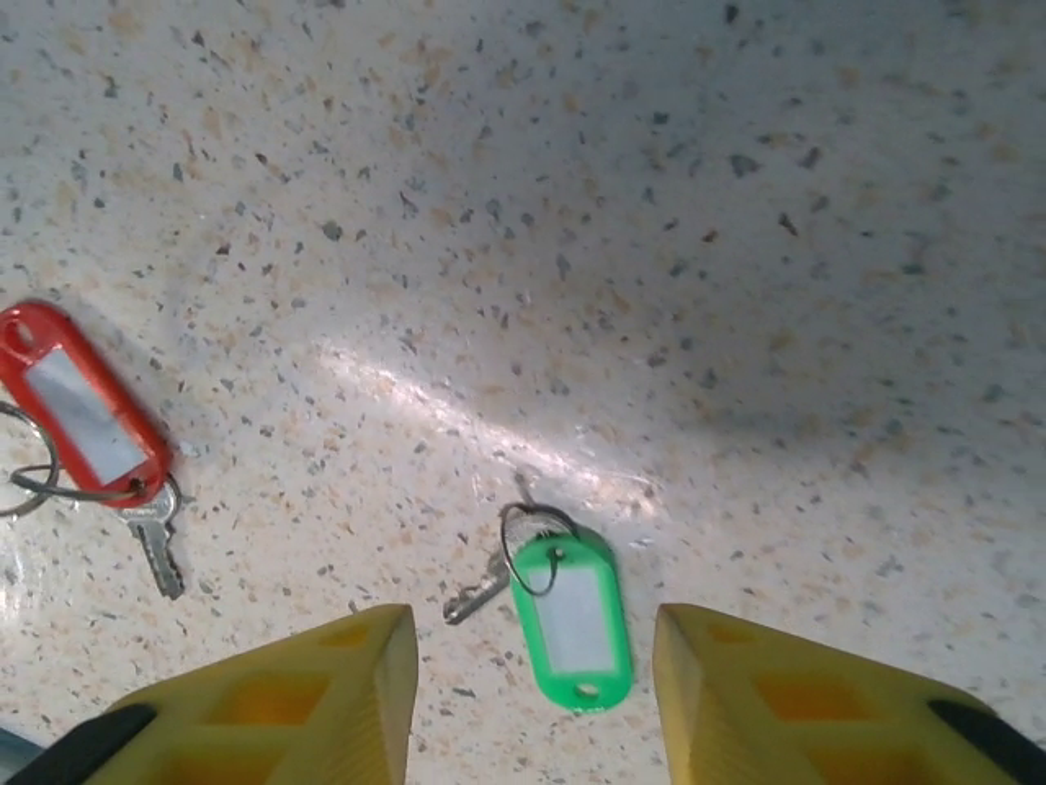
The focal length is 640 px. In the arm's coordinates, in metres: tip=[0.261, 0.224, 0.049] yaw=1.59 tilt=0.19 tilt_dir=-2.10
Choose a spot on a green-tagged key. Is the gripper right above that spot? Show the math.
Green-tagged key: at (569, 622)
Going straight down, the gripper lands at: (565, 503)
Offset right in the picture: about 0.001 m
Offset up in the picture: about -0.029 m
Picture right, in the arm's axes = (cos(yaw), sin(yaw)) = (cos(1.59), sin(1.59)) = (-0.019, 1.000)
Picture up, in the arm's axes = (-sin(yaw), cos(yaw)) = (-1.000, -0.019)
Move = offset right * picture right + offset up * picture up = 0.001 * (-0.019, 1.000) + (-0.029) * (-1.000, -0.019) = (0.029, 0.002) m
Target = tip + move = (0.261, 0.224) + (0.029, 0.002) = (0.290, 0.226) m
Length of the move = sqrt(0.029^2 + 0.002^2) = 0.029 m
Lined up (within 0.02 m)? 0.029 >= 0.02, so no
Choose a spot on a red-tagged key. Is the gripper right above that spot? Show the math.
Red-tagged key: at (82, 401)
Going straight down, the gripper lands at: (565, 503)
Offset right in the picture: about -0.108 m
Offset up in the picture: about 0.017 m
Picture right, in the arm's axes = (cos(yaw), sin(yaw)) = (cos(1.59), sin(1.59)) = (-0.019, 1.000)
Picture up, in the arm's axes = (-sin(yaw), cos(yaw)) = (-1.000, -0.019)
Move = offset right * picture right + offset up * picture up = -0.108 * (-0.019, 1.000) + 0.017 * (-1.000, -0.019) = (-0.015, -0.108) m
Target = tip + move = (0.261, 0.224) + (-0.015, -0.108) = (0.246, 0.116) m
Length of the move = sqrt((-0.015)^2 + (-0.108)^2) = 0.109 m
Lined up (within 0.02 m)? 0.109 >= 0.02, so no
